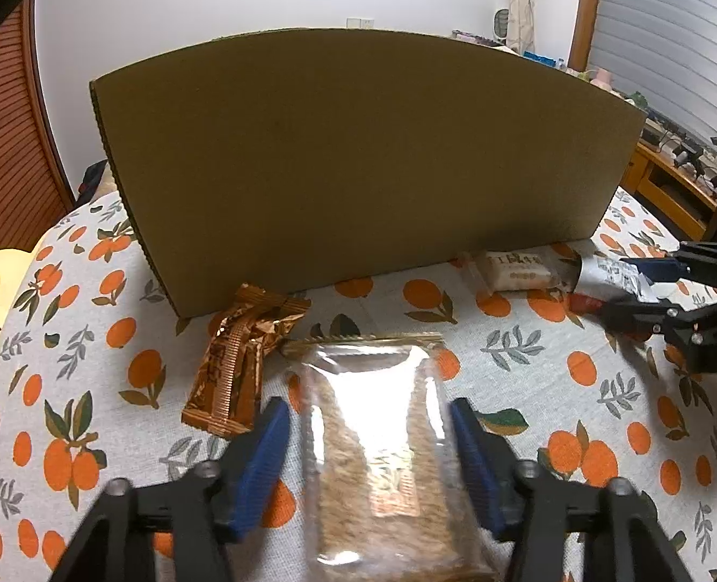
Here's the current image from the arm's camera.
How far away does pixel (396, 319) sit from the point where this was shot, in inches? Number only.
6
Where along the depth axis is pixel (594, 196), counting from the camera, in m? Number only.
0.18
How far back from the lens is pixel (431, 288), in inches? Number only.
7
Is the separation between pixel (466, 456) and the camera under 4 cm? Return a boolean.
false
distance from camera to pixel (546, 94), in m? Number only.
0.11
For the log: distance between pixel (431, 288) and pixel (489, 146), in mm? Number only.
79
